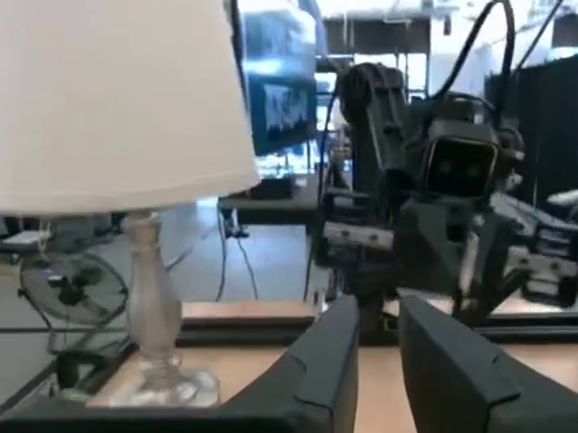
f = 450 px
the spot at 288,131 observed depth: 1.3 m
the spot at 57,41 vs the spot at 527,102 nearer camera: the spot at 57,41
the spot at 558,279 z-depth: 0.3 m
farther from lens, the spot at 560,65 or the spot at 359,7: the spot at 359,7
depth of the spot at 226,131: 0.4 m
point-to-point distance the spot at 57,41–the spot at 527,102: 4.5 m
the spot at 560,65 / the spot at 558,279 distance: 4.2 m
